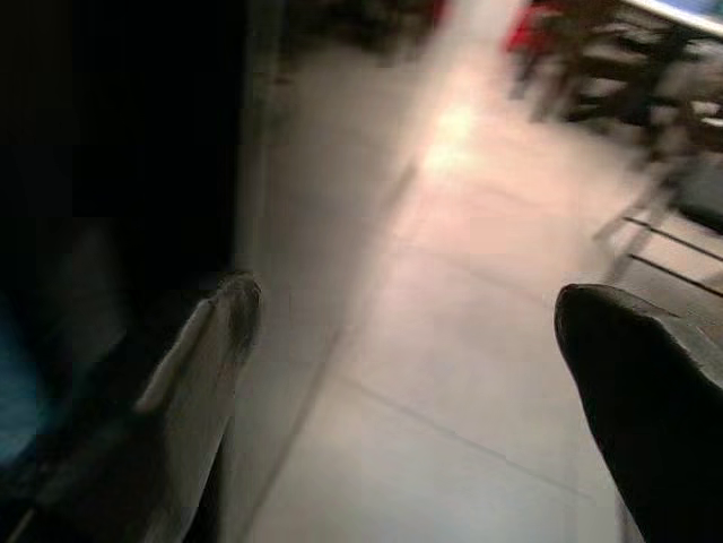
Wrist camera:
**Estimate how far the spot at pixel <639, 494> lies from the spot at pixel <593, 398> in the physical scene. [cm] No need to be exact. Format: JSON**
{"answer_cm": 2}

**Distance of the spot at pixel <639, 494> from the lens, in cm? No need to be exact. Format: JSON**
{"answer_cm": 7}

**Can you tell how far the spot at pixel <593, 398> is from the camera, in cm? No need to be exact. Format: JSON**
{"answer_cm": 9}

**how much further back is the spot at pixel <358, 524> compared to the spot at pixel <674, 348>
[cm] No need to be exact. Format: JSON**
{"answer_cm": 73}

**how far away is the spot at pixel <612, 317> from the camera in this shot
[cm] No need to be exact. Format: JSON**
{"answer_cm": 8}

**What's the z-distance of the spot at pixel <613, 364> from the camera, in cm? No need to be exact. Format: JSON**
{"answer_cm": 8}

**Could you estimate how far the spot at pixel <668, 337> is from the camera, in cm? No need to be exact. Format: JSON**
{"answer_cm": 7}

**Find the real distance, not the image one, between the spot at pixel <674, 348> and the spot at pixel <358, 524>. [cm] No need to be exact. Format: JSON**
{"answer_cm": 85}

